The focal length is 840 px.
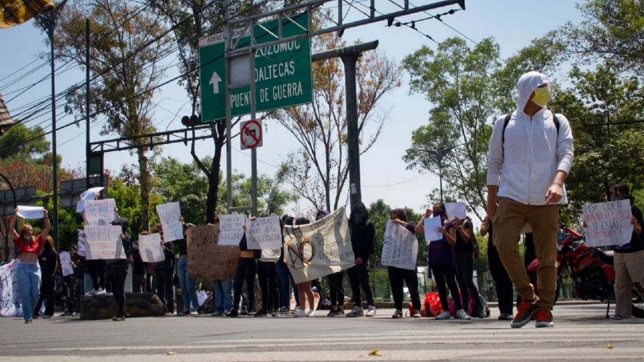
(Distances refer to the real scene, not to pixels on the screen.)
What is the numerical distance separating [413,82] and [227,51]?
81.5 ft

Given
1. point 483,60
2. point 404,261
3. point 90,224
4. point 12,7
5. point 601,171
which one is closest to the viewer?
point 12,7

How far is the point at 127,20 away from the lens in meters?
31.6

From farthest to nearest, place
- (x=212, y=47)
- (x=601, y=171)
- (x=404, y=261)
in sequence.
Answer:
(x=601, y=171), (x=212, y=47), (x=404, y=261)

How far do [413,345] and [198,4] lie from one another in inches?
1020

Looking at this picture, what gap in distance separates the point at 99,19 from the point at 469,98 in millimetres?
18222

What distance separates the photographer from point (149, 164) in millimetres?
34719

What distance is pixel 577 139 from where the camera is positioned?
29125 mm

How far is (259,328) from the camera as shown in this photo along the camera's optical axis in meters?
10.1

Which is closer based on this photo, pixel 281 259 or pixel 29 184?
pixel 281 259

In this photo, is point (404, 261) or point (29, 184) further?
point (29, 184)

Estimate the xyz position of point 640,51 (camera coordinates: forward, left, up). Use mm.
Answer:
(23062, -8797, 3580)

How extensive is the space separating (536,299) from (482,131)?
35268 mm

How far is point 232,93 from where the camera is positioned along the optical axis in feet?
65.1

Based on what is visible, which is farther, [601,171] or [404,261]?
[601,171]

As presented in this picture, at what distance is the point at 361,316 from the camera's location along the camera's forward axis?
1376 centimetres

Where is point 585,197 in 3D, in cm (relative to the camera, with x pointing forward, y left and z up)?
(2797, -883, -55)

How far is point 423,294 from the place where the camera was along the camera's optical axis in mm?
34031

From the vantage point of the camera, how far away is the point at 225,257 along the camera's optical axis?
53.3ft

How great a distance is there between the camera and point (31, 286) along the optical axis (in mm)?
14977

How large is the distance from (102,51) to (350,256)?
23170 millimetres

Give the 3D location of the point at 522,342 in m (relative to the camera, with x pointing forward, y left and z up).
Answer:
(5.21, -1.25, -1.01)

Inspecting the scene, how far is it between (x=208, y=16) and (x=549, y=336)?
24.9 metres
